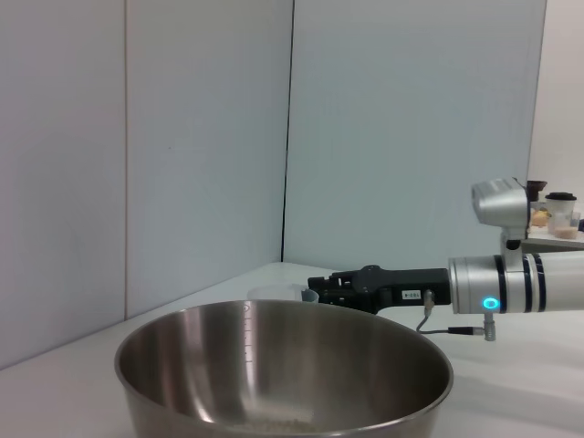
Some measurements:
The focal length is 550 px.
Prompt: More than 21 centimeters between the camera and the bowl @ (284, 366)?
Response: Yep

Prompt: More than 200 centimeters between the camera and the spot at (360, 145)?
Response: Nope

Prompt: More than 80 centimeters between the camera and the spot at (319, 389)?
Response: Nope

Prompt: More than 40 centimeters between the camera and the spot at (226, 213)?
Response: Yep

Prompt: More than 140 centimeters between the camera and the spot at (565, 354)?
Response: Nope

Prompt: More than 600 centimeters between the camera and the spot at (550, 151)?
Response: Nope

